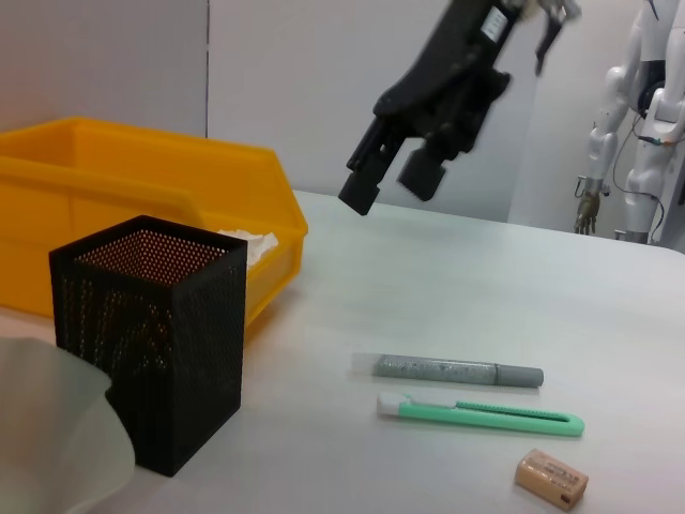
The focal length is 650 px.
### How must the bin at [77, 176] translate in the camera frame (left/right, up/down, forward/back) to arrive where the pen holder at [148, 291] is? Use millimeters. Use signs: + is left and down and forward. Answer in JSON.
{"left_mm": -75, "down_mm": 67, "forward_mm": -111}

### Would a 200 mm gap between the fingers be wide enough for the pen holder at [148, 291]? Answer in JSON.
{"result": true}

